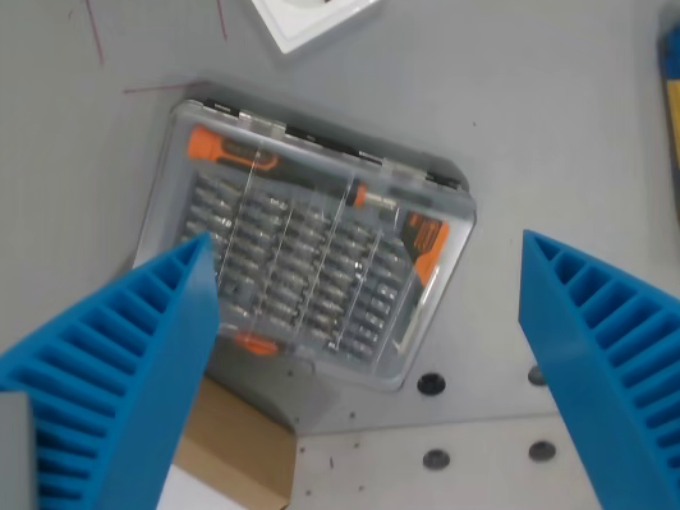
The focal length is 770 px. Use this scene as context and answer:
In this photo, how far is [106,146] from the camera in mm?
430

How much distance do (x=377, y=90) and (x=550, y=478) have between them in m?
0.290

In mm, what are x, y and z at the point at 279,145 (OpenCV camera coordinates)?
(-32, -58, 406)

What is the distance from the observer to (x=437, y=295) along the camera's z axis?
43.7cm

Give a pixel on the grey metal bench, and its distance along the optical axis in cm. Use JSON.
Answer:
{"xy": [552, 99], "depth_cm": 41.1}

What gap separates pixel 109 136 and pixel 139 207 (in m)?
0.043

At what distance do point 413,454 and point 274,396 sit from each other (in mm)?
102

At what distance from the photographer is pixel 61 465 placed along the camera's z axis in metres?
0.096

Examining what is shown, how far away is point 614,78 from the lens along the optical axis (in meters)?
0.405

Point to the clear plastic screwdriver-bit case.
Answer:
(303,243)

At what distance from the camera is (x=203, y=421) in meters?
0.452

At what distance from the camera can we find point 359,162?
0.413 metres

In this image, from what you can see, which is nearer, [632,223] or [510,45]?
[510,45]

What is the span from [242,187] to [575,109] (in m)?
0.184

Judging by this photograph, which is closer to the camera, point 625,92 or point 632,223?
point 625,92

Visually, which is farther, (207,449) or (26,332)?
(26,332)

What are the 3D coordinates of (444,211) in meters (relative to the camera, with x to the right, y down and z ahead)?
(0.056, -0.024, 0.415)

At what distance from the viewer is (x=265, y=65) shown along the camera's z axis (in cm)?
40.8

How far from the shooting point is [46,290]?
469 mm
